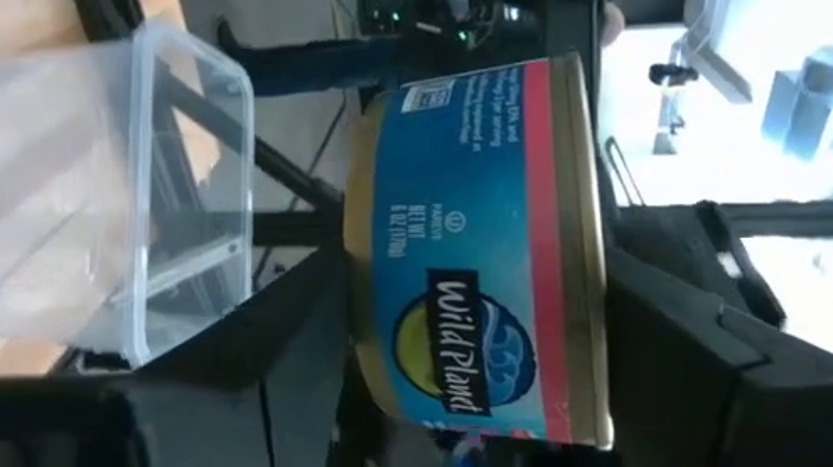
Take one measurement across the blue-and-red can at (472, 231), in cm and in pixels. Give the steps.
Actual size ~ 7.0 cm
Edge pixels: (458, 73), (491, 434)
Size in the image = sqrt((491 - 458)**2 + (434 - 73)**2) = 363 px
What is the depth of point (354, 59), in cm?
176.3
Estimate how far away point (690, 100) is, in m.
3.79
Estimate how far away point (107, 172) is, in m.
0.38
